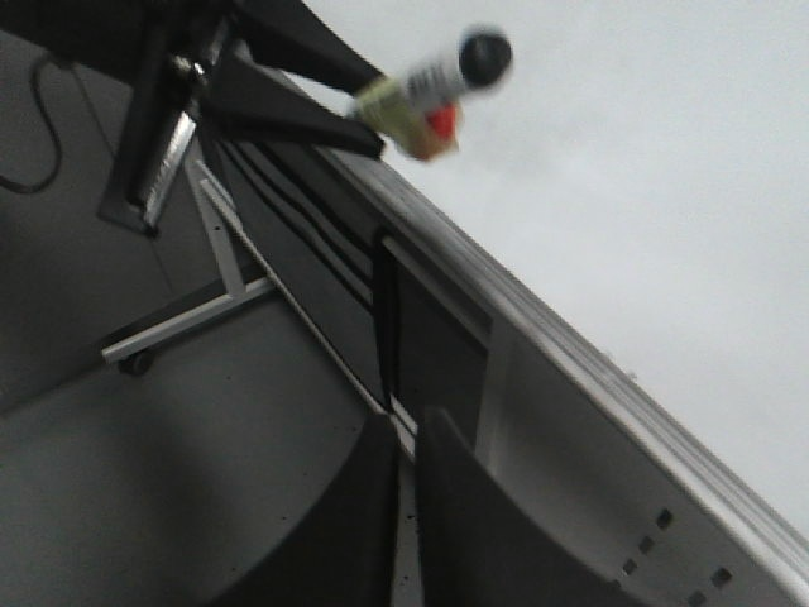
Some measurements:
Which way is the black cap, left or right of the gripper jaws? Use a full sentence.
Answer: The side of the gripper that the black cap is on is the right.
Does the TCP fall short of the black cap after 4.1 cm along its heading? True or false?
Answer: True
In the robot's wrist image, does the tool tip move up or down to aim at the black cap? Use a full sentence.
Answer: Judging by the wrist camera, the tool tip reaches alignment with the black cap by moving up.
